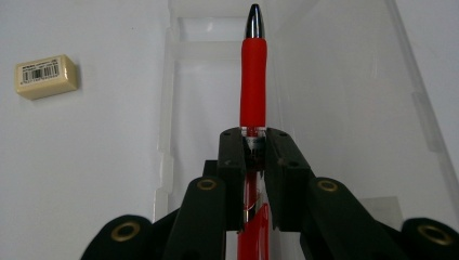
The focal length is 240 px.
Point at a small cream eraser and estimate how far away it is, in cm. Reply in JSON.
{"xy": [44, 78], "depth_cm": 15.5}
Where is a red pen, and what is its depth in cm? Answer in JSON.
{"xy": [252, 237], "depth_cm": 8.7}
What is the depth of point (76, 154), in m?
0.152
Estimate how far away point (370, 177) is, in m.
0.152
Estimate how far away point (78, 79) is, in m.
0.169
